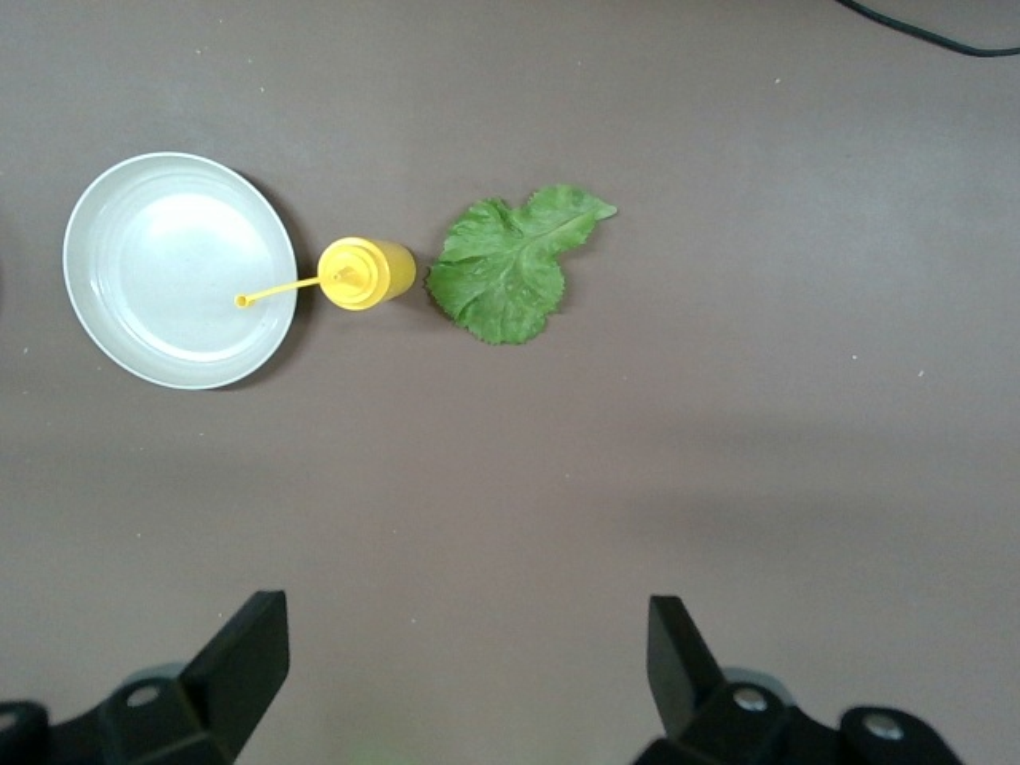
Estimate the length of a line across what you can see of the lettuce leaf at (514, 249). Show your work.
Physical size ≈ 14.2 cm
Edge pixels: (467, 327), (553, 185)
Size in the image = sqrt((553 - 467)^2 + (327 - 185)^2) = 166 px
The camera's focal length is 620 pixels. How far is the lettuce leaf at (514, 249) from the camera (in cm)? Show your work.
Distance from the camera = focal length * physical size / size in the image = 620 * 14.2 / 166 = 53.0 cm
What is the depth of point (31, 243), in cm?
53.9
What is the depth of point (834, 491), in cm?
58.5
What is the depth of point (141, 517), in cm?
59.1
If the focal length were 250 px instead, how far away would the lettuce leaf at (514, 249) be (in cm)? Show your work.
Distance from the camera = focal length * physical size / size in the image = 250 * 14.2 / 166 = 21.4 cm
